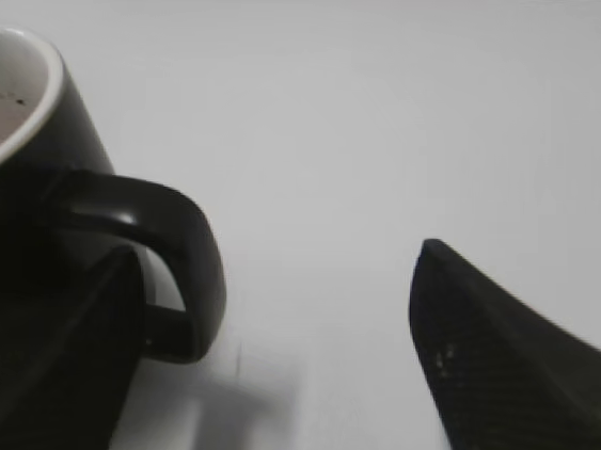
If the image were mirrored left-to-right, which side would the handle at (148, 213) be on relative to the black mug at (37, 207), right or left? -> Left
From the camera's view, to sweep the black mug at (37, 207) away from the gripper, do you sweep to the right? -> No
